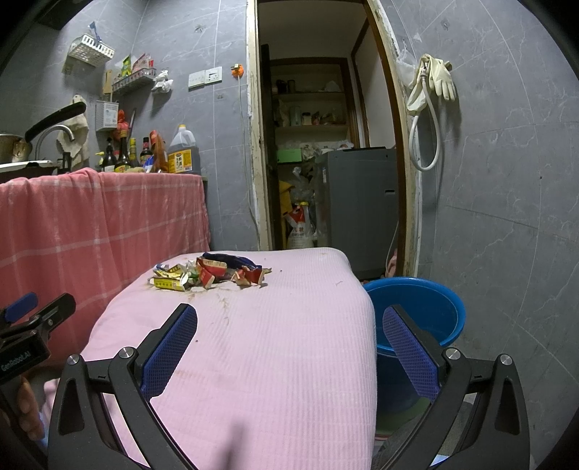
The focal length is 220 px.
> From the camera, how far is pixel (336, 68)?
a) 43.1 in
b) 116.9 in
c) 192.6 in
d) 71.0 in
d)
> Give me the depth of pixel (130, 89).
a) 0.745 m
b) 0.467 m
a)
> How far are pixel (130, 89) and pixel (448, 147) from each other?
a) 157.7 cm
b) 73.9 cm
a)
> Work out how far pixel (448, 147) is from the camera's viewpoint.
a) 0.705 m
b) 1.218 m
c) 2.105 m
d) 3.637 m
a)
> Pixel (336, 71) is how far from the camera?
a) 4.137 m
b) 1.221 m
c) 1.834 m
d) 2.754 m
c)
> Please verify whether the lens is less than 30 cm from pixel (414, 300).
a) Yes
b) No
b)
